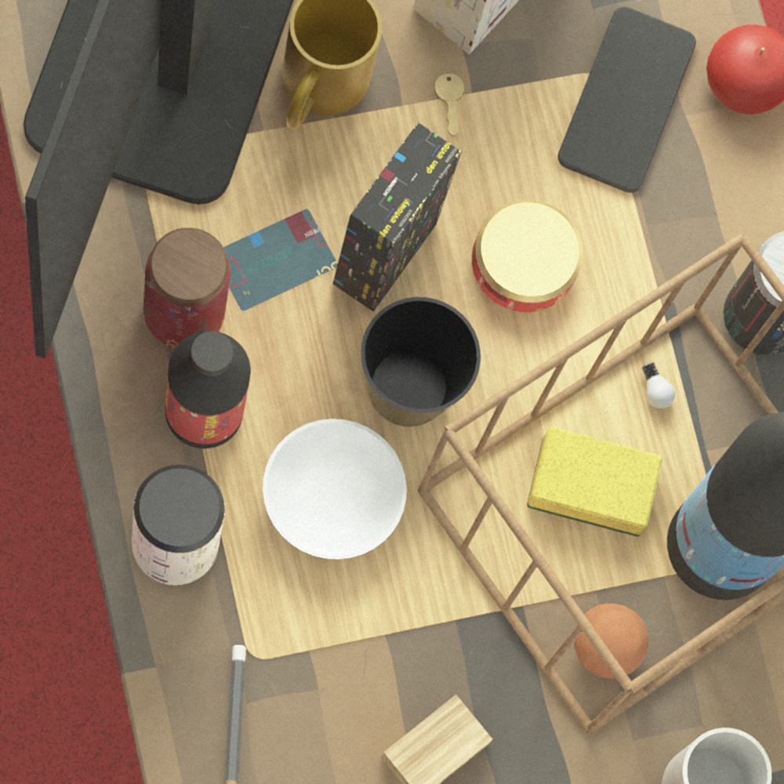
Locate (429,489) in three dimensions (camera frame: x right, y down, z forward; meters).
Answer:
(0.029, 0.075, 2.283)

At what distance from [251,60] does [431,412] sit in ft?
1.134

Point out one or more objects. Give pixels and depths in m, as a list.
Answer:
- block (437,745): 2.214 m
- bulb (658,387): 2.308 m

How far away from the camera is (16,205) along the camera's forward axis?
10.600 feet

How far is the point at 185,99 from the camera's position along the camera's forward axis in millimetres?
2346

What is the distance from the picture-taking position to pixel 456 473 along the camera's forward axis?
2.295 metres

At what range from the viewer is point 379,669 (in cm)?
225.0

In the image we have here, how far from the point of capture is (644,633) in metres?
2.228

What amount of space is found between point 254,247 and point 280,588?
274 millimetres

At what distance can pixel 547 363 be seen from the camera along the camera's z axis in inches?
84.01

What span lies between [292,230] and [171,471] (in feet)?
0.901

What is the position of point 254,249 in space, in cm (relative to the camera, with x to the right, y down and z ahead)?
(-10.8, -11.2, 232.8)

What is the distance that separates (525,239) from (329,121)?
0.618 feet

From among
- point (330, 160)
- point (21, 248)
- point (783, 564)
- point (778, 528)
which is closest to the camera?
point (778, 528)

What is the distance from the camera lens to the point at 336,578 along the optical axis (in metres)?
2.264

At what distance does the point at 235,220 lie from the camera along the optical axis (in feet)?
7.656

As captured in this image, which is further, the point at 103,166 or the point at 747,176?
the point at 747,176
